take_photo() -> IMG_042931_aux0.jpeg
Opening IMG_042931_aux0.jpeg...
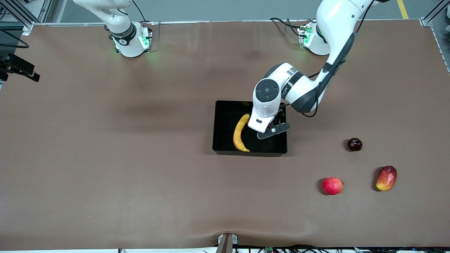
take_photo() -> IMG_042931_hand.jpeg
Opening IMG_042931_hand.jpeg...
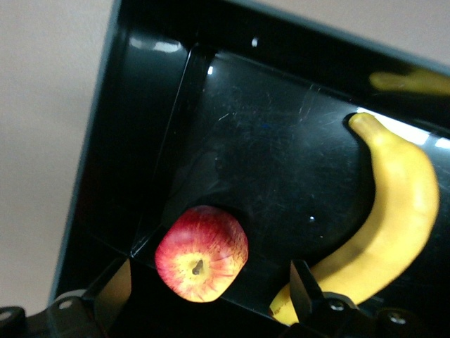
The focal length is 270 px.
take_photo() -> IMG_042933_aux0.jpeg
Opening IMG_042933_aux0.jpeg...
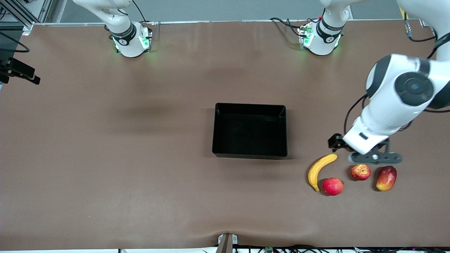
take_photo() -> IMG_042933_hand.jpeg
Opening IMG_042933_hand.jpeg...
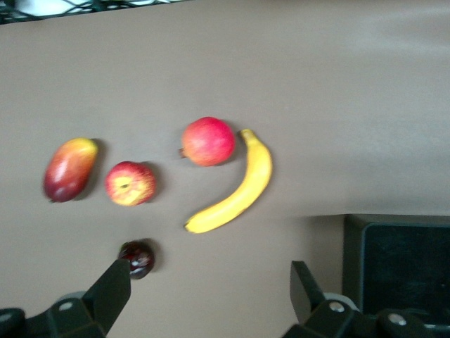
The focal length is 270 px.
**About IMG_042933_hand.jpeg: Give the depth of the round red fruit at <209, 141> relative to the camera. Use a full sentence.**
The range from the camera to the round red fruit at <209, 141> is 39.1 cm.

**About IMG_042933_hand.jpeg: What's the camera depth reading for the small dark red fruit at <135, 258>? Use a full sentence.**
The depth of the small dark red fruit at <135, 258> is 43.3 cm.

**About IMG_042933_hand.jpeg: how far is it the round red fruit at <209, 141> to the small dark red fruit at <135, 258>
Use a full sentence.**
The distance from the round red fruit at <209, 141> to the small dark red fruit at <135, 258> is 22.1 cm.

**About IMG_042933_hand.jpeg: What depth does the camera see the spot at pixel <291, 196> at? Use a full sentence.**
The spot at pixel <291, 196> sits 44.8 cm from the camera.

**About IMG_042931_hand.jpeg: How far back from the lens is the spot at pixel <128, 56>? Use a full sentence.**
From the look of it, the spot at pixel <128, 56> is 15.6 cm from the camera.

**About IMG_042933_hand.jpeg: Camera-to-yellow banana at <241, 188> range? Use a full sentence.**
The range from the camera to the yellow banana at <241, 188> is 42.6 cm.

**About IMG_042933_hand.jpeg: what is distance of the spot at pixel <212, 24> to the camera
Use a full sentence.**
The camera sees the spot at pixel <212, 24> at a depth of 45.0 cm.

